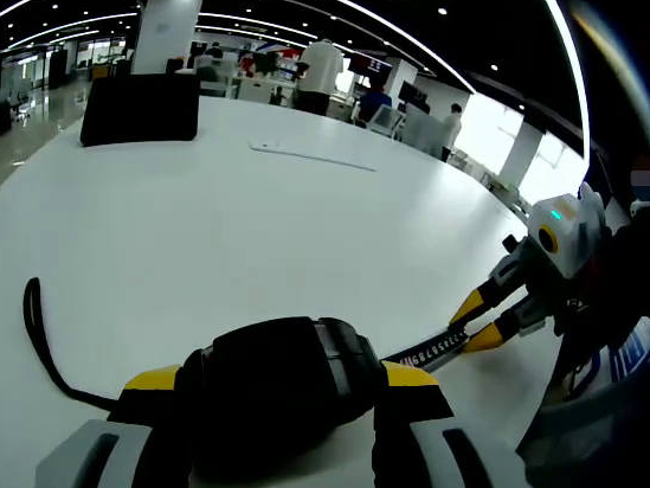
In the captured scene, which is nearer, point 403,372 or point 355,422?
point 403,372

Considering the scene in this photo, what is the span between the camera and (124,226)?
0.183 m

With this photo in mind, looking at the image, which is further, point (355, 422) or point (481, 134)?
point (481, 134)

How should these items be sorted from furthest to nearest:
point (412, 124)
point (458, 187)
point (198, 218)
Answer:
point (412, 124)
point (458, 187)
point (198, 218)

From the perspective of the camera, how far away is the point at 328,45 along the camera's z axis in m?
2.376

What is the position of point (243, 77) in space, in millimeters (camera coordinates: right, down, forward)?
(-972, -2151, 2598)

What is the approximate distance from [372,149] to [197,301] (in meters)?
0.738

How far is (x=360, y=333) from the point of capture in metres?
0.197

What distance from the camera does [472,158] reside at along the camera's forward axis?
4901 mm

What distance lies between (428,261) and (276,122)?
0.558 meters

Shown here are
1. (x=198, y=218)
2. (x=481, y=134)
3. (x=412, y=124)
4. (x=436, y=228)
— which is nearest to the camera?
(x=198, y=218)

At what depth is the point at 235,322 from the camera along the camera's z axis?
0.164m

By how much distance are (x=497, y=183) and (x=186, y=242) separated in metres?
5.571

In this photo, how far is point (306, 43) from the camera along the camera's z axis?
5119 mm

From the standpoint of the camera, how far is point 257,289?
194 mm

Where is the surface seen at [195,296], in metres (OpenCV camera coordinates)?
(-0.095, 0.040, 0.166)

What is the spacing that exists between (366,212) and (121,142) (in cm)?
43.3

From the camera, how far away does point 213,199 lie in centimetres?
26.6

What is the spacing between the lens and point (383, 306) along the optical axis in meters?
0.231

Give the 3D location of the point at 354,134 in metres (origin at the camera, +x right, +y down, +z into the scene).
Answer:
(0.121, -0.410, 0.884)

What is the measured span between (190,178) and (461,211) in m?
0.645

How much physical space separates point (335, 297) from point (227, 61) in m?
3.177

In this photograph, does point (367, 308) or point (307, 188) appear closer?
point (367, 308)
